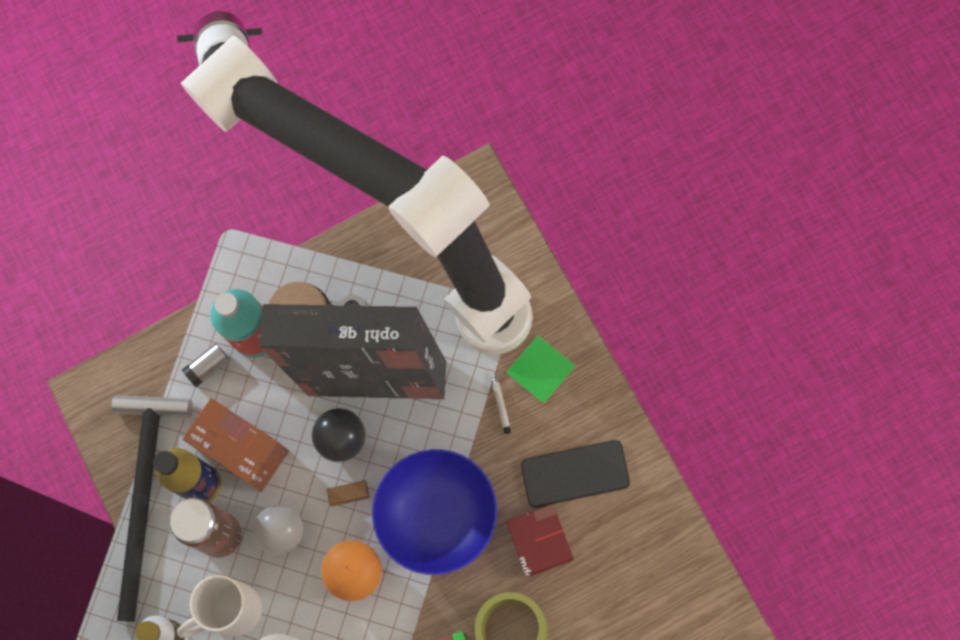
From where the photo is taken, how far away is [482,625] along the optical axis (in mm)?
2164

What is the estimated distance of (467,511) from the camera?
2237 mm

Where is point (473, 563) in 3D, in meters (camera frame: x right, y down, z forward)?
(-0.009, 0.331, 2.224)

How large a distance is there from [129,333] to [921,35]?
168.7cm

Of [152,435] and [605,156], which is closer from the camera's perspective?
[152,435]

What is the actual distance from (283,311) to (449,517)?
1.311 feet

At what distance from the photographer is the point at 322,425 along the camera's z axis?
7.295 feet

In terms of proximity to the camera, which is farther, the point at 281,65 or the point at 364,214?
the point at 281,65

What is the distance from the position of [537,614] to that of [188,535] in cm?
46.7

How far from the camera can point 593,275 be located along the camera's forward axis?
3202 mm

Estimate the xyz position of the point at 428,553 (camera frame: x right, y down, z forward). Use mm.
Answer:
(-70, 317, 2223)

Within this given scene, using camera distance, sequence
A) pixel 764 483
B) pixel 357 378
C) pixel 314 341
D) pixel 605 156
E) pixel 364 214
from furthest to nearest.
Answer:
pixel 605 156
pixel 764 483
pixel 364 214
pixel 357 378
pixel 314 341

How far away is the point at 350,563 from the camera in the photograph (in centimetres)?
216.6

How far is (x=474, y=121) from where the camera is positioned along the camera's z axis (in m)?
3.313

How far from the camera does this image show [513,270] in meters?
2.326

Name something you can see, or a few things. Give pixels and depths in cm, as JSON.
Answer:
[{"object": "box", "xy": [236, 444], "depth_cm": 223.1}, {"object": "battery", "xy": [205, 365], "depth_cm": 230.4}]

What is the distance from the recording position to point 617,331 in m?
3.168

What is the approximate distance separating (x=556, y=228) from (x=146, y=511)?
1.226m
